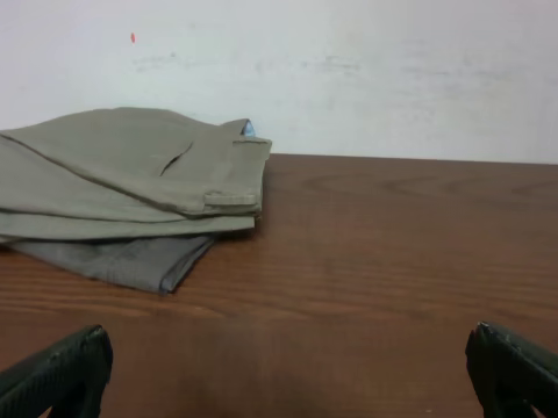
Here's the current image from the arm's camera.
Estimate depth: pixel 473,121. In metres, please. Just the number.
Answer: 0.573
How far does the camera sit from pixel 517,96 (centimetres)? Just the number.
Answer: 55.4
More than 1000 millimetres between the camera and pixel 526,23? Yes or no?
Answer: no
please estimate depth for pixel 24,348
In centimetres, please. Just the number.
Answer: 28.3
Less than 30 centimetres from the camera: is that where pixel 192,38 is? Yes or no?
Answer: no
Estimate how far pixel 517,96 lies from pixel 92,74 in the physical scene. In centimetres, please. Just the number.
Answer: 62.3
